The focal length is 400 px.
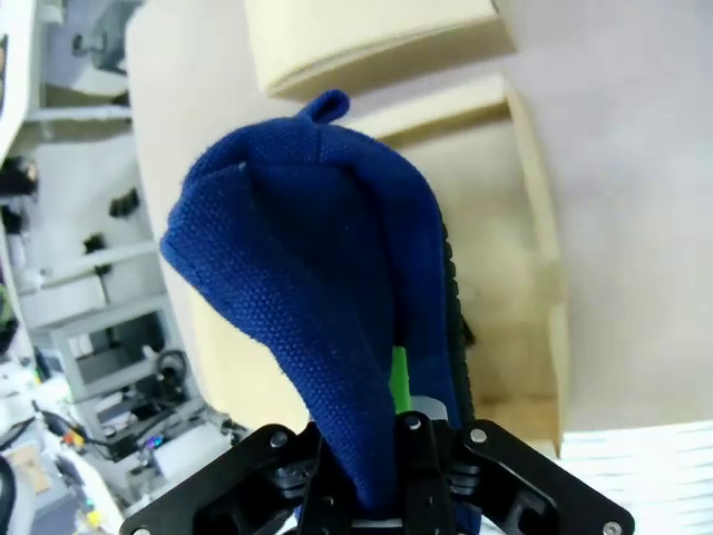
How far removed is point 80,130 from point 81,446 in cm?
143.0

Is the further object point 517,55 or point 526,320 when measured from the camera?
point 526,320

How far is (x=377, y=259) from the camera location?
12.3 centimetres

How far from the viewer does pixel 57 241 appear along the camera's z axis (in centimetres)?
276.6

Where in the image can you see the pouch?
(312, 280)

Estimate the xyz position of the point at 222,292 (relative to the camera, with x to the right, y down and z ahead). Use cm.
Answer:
(-2.8, 0.3, 8.1)

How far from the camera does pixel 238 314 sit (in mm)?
83

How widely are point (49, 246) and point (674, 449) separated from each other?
4.047 meters

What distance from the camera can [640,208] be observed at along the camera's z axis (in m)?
0.243

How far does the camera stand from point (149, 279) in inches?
86.44

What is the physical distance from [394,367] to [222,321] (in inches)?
11.83

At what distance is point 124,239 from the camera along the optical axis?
2149 millimetres

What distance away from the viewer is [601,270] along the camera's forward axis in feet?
0.880

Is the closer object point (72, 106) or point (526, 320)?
point (526, 320)

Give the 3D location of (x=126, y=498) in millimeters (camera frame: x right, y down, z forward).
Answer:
(-1145, 1109, 1576)

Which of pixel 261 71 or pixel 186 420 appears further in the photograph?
pixel 186 420

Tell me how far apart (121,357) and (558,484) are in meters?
2.672

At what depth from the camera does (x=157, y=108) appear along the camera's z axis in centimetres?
46.2
